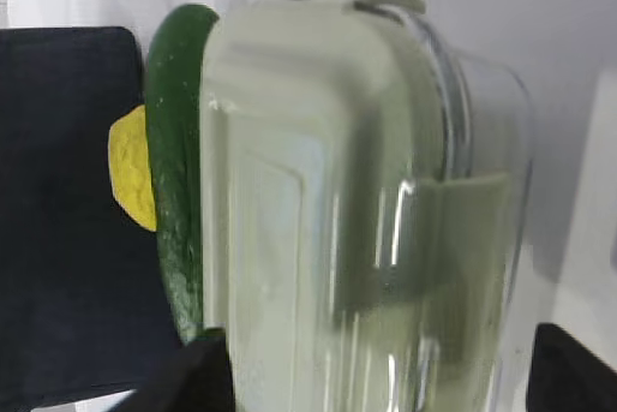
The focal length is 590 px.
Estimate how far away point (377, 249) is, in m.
0.119
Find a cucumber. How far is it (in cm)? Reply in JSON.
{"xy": [175, 60], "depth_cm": 25.2}
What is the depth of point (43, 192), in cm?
33.5
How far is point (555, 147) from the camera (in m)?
0.150
